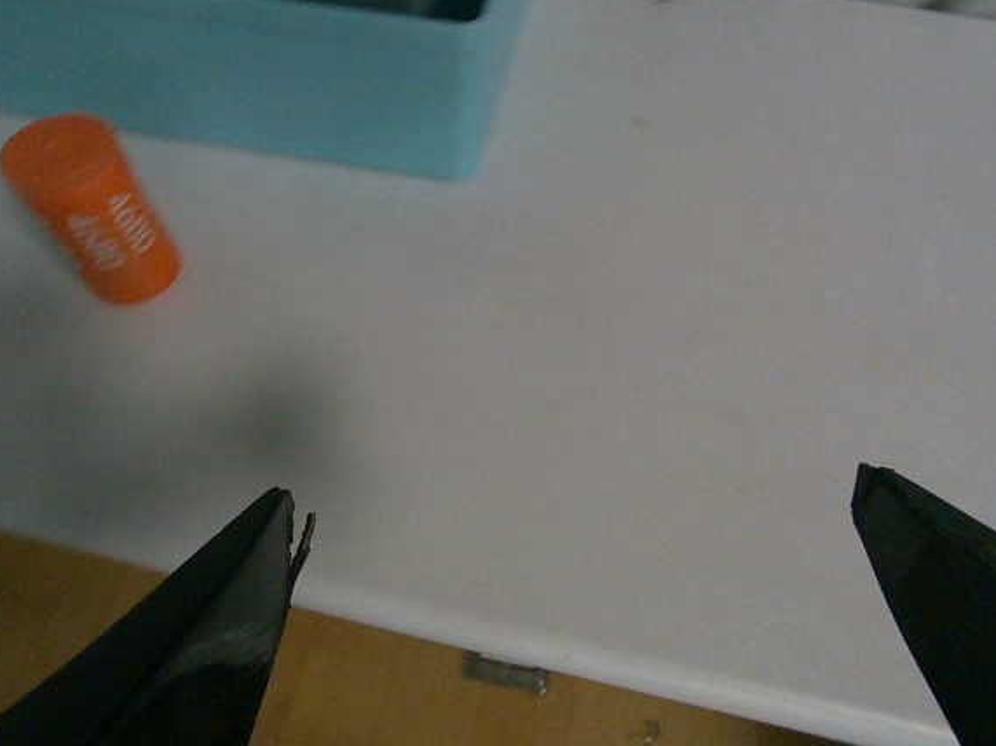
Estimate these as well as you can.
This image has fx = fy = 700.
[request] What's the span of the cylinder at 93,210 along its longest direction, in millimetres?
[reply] 90mm
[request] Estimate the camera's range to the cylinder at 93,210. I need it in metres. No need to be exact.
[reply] 0.29m
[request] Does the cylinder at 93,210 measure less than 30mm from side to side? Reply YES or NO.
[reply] NO
